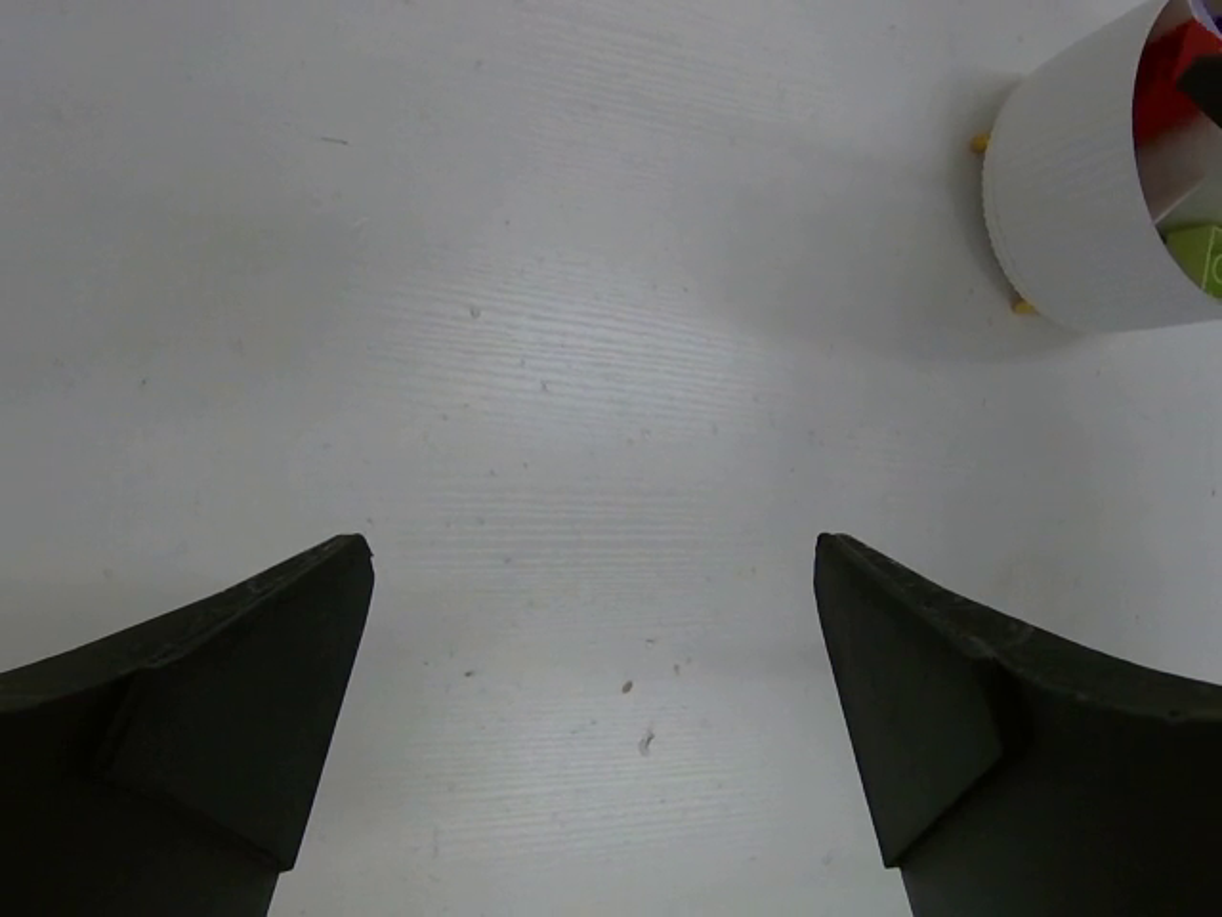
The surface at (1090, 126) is 0.079 m above the table.
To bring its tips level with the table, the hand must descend 0.166 m.
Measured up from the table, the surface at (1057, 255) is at 0.051 m.
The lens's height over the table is 0.308 m.
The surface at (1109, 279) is 0.068 m above the table.
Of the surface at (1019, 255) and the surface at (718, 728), the surface at (1019, 255) is higher.
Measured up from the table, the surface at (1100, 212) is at 0.078 m.
